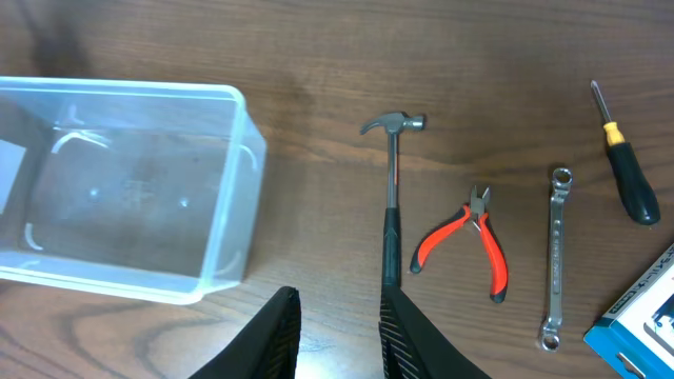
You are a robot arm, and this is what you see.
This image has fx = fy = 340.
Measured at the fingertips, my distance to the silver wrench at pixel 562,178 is 32.5 cm.
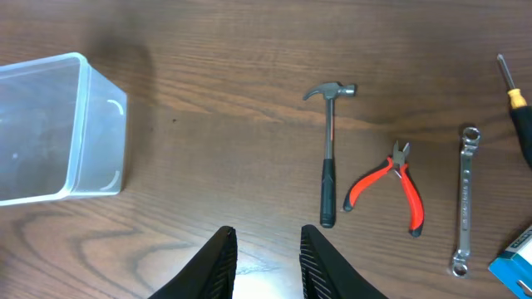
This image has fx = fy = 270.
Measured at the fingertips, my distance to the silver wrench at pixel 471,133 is 33.2 cm.
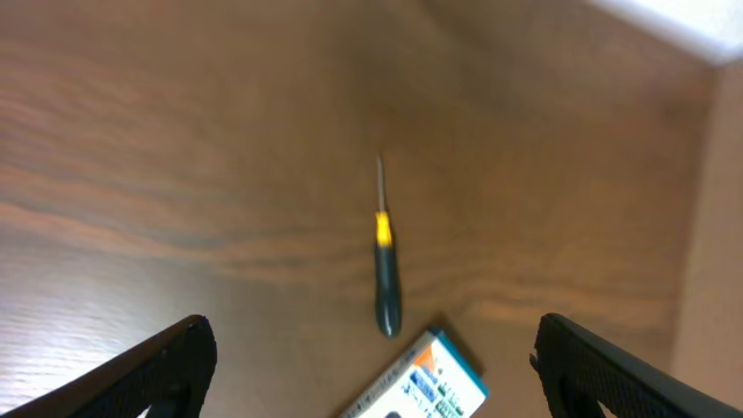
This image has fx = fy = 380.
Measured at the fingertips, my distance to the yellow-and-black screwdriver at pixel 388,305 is 22.2 cm.
